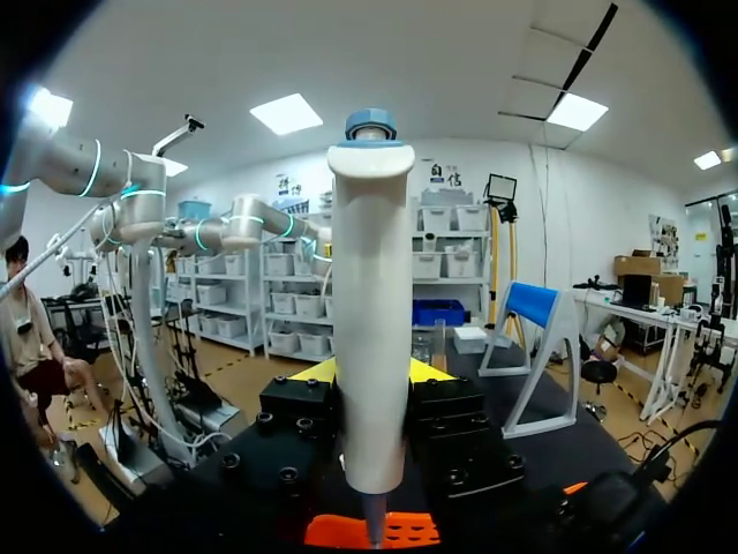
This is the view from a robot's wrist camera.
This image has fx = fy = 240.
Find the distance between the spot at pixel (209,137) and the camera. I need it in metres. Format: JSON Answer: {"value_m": 2.187}
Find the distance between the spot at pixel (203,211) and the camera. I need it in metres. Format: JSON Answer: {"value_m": 2.988}
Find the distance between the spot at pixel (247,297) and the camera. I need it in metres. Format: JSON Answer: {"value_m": 2.489}
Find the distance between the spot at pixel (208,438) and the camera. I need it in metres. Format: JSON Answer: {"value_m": 0.705}
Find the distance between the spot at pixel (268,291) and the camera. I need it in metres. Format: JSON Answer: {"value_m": 2.917}
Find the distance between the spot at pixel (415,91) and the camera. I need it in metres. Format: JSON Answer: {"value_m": 1.772}
